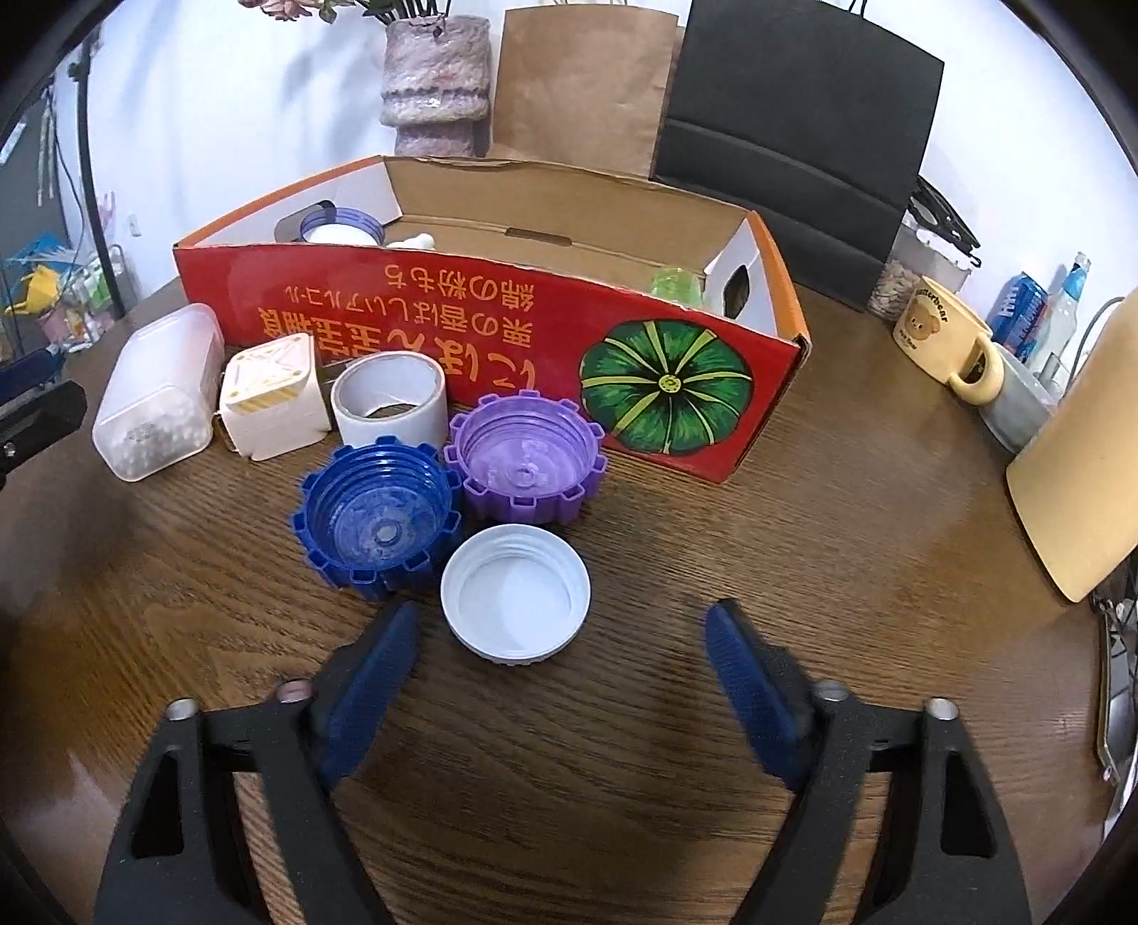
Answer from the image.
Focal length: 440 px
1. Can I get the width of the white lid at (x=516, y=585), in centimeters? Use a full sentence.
To grasp the white lid at (x=516, y=585), the gripper must open about 4.0 cm.
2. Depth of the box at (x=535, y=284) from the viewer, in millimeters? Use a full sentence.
The camera sees the box at (x=535, y=284) at a depth of 127 mm.
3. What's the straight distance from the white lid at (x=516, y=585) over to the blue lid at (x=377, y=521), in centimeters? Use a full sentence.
In the real scene, the white lid at (x=516, y=585) and the blue lid at (x=377, y=521) are separated by 5.3 cm, point to point.
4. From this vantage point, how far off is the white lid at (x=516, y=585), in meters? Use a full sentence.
The camera sees the white lid at (x=516, y=585) at a depth of 0.116 m.
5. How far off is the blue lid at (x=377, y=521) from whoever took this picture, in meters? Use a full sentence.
From where the picture was taken, the blue lid at (x=377, y=521) is about 0.134 m away.
